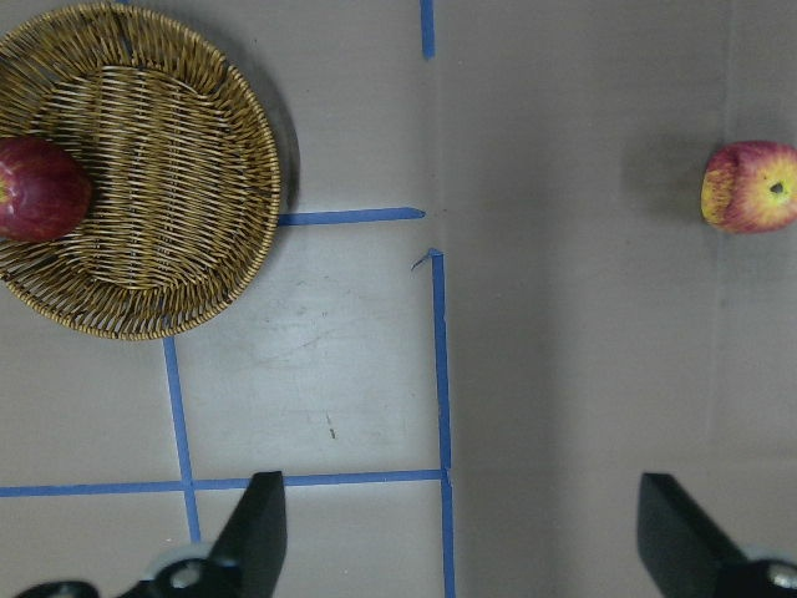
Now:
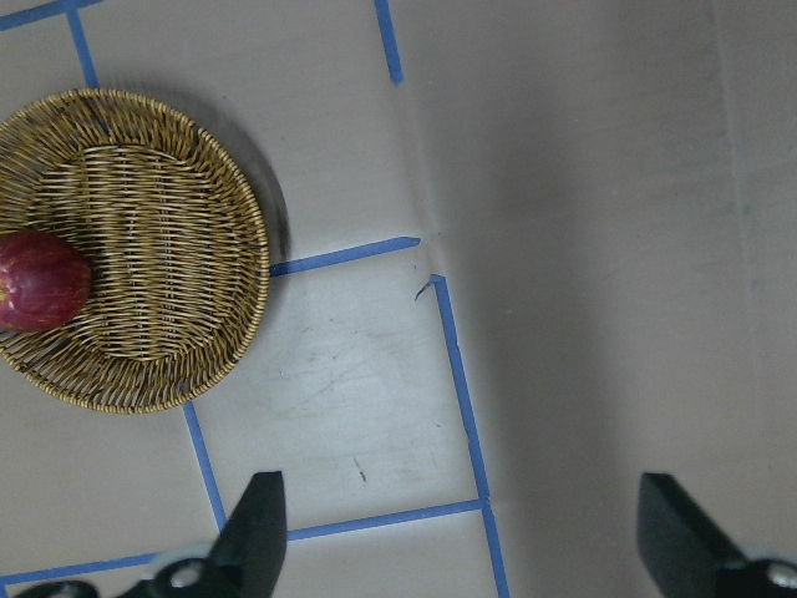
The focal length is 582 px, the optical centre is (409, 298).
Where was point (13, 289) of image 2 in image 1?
[15, 193]
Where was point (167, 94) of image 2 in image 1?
[199, 26]
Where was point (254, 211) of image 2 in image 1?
[272, 156]
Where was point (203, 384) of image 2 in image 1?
[193, 320]
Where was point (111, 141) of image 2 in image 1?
[133, 63]
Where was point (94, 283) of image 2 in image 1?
[92, 203]
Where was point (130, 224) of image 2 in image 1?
[138, 150]
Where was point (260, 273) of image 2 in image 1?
[268, 219]
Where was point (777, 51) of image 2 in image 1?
[779, 93]
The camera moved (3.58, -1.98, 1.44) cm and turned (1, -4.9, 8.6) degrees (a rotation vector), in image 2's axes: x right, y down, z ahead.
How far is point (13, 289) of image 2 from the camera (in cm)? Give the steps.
In image 1: (15, 193)
Lens distortion: small
With the camera's turn undone = (15, 193) rotated by (-1, 4.9, -8.6) degrees = (75, 262)
Shift in x = 75 - 13 = 62 px
Pixels from centre = 75 - 409 = -334 px
Depth = (focal length * move right - pixels from centre * move ahead) / shift = (582 * 3.58 - (-334) * 1.44) / 62 = (2083.56 - (-480.96)) / 62 = 2564.52 / 62 = 41.4 cm
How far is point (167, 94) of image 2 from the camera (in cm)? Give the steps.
In image 1: (199, 26)
Lens distortion: small
With the camera's turn undone = (199, 26) rotated by (-1, 4.9, -8.6) degrees = (219, 75)
Shift in x = 219 - 167 = 52 px
Pixels from centre = 219 - 409 = -190 px
Depth = (focal length * move right - pixels from centre * move ahead) / shift = (582 * 3.58 - (-190) * 1.44) / 52 = (2083.56 - (-273.6)) / 52 = 2357.16 / 52 = 45.3 cm
